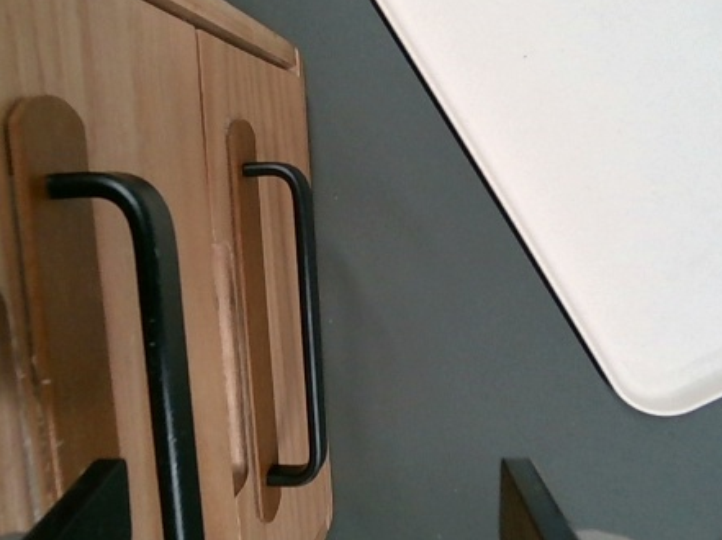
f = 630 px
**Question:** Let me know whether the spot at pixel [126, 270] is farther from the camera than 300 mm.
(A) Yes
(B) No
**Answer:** B

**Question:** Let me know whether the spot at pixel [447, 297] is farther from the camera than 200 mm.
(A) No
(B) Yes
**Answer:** B

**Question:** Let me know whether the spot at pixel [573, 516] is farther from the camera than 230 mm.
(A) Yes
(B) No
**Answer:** A

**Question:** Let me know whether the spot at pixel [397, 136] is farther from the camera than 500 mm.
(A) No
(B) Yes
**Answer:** A

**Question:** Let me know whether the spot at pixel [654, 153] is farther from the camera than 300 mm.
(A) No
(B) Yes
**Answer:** B

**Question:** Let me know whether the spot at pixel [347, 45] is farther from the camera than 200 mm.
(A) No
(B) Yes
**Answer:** B

